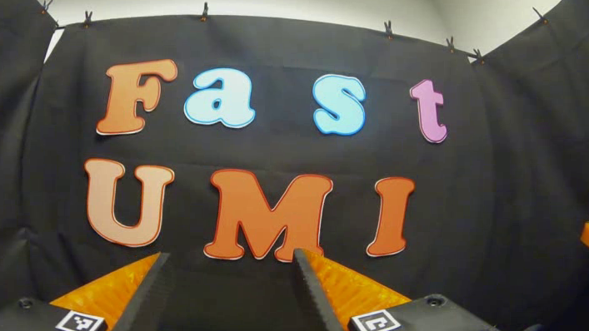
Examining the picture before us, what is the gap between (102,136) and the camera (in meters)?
0.659

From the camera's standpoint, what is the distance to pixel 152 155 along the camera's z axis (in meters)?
0.679

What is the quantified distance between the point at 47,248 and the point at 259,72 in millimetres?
970

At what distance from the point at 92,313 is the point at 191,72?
0.821m

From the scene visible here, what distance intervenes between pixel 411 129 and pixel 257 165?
52.0 centimetres

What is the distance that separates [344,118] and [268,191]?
12.98 inches

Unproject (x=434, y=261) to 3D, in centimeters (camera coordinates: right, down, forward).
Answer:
(51.8, 39.2, 79.7)

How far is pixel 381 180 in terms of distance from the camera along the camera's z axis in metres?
0.781

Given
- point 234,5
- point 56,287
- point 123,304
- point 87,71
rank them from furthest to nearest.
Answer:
point 234,5 → point 87,71 → point 56,287 → point 123,304

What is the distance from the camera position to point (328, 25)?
0.858m

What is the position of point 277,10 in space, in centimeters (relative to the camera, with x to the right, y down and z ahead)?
(-5.4, -109.5, 140.9)

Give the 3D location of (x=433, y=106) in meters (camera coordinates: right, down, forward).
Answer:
(0.522, -0.217, 0.859)

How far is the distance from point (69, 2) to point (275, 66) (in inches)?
75.93

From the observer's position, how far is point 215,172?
0.702 meters

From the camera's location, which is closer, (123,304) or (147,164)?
(123,304)

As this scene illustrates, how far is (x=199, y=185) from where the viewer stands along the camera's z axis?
2.278 feet

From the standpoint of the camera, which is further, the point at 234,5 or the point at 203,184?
the point at 234,5

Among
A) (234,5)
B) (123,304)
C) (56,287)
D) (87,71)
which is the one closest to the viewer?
(123,304)

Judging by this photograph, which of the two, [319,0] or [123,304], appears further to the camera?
[319,0]

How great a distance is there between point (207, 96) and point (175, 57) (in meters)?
0.217

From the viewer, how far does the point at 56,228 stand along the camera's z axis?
1.912 feet

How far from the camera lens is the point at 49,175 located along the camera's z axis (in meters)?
0.597

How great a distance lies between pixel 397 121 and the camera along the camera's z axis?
819mm
